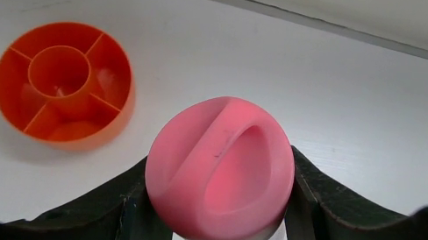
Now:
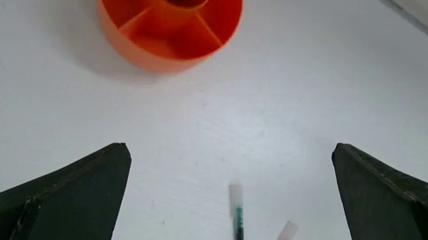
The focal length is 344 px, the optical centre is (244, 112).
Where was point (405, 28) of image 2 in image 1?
[350, 46]
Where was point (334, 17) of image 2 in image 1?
[266, 57]
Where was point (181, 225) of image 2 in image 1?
out of view
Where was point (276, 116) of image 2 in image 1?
hidden
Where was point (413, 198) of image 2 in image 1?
on the gripper
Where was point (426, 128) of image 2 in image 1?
[399, 140]
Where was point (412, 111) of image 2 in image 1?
[377, 127]
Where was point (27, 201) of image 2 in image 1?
on the gripper
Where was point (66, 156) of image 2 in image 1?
out of view
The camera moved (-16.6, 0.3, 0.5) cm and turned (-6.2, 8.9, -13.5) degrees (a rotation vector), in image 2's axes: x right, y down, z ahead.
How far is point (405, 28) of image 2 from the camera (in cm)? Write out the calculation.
In image 1: (350, 46)
Lens distortion: small
Corrected for the turn = (350, 46) rotated by (6.2, -8.9, 13.5) degrees = (312, 30)
Shift in x = 312 - 405 = -93 px
Pixels from centre = 312 - 244 = 68 px
Depth = (focal length * move right - pixels from centre * move ahead) / shift = (344 * (-16.6) - 68 * 0.5) / (-93) = (-5710.4 - 34) / (-93) = -5744.4 / (-93) = 61.8 cm
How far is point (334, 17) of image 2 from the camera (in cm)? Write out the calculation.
In image 1: (266, 57)
Lens distortion: small
Corrected for the turn = (266, 57) rotated by (6.2, -8.9, 13.5) degrees = (230, 19)
Shift in x = 230 - 334 = -104 px
Pixels from centre = 230 - 244 = -14 px
Depth = (focal length * move right - pixels from centre * move ahead) / shift = (344 * (-16.6) - (-14) * 0.5) / (-104) = (-5710.4 - (-7)) / (-104) = -5703.4 / (-104) = 54.8 cm
